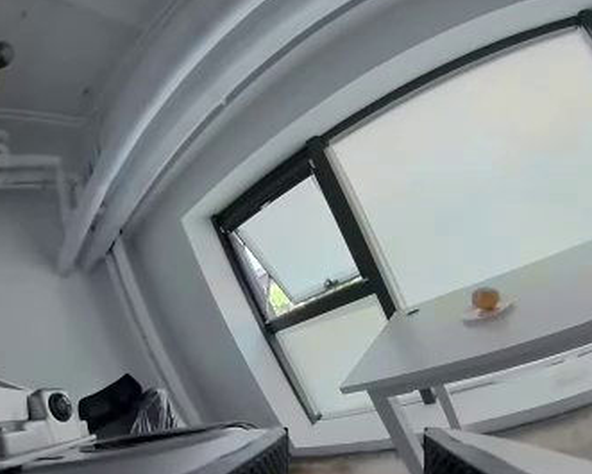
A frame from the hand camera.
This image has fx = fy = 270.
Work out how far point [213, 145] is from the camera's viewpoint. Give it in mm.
1577 millimeters

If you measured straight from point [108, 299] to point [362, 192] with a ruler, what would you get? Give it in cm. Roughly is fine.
209 centimeters

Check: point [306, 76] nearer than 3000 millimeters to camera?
yes

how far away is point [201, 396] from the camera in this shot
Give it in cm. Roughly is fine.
189 centimeters

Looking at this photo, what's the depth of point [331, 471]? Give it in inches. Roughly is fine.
46 inches

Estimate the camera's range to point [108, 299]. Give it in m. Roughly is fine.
2.01 meters

